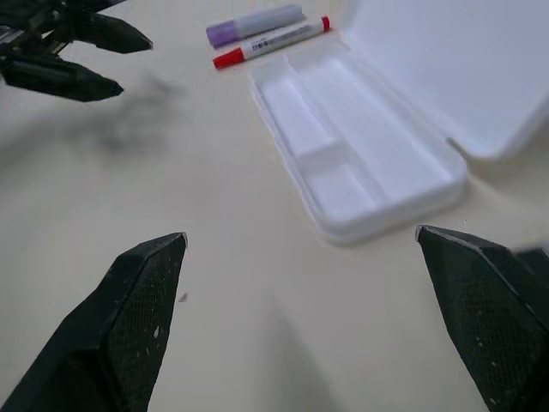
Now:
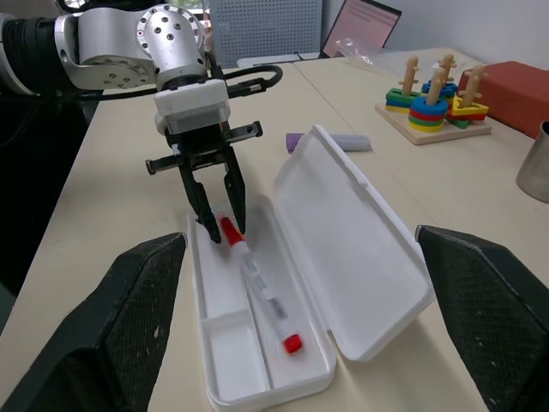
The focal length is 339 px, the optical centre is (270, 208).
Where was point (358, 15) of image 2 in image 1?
out of view
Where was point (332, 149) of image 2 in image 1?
out of view
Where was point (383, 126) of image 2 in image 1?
out of view
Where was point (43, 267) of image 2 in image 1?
out of view
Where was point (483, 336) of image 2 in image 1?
on the gripper
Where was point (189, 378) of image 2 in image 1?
hidden
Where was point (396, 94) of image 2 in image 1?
out of view
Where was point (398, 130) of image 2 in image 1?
out of view
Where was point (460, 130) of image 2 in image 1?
out of view
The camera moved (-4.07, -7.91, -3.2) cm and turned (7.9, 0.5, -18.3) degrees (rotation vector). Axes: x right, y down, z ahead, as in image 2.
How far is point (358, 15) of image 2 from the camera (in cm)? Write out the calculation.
In image 1: out of view, so can't triangulate
Estimated depth: about 105.2 cm
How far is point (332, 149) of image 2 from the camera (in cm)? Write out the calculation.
In image 1: out of view, so can't triangulate
Estimated depth: about 27.9 cm
